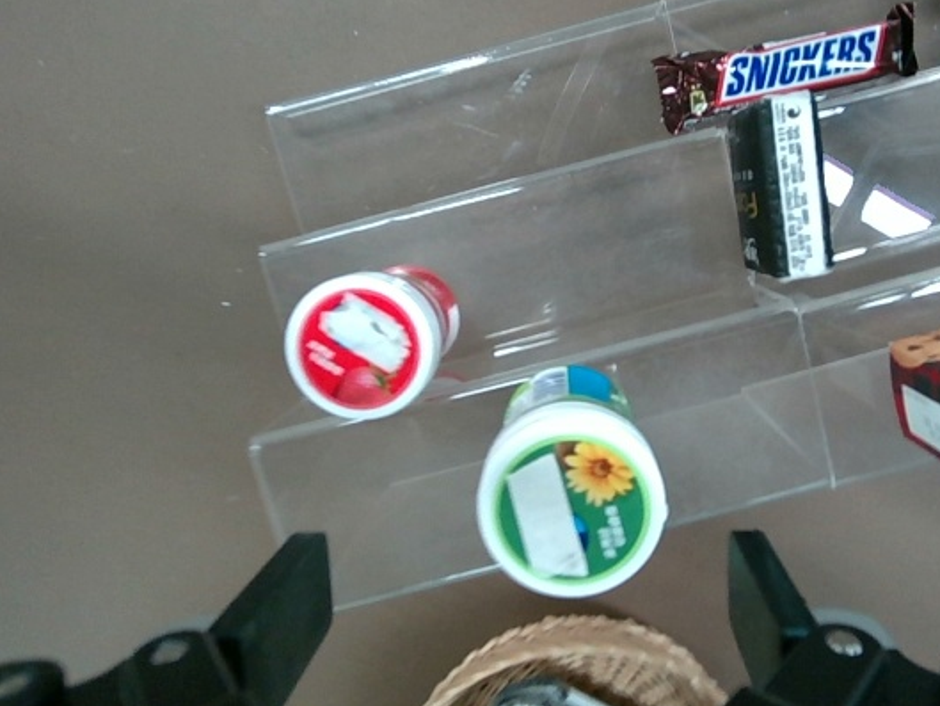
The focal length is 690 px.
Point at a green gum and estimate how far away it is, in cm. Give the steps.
Pixel: (573, 500)
Endpoints: (481, 532), (647, 443)
Apparent span = √((647 - 481)² + (532 - 443)²) = 188 px
Real span ≈ 5.4 cm
Depth = focal length × real span / apparent span = 690 × 5.4 / 188 = 19.8 cm
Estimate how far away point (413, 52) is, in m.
0.406
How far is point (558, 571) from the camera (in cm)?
19.7
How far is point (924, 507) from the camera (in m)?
0.443
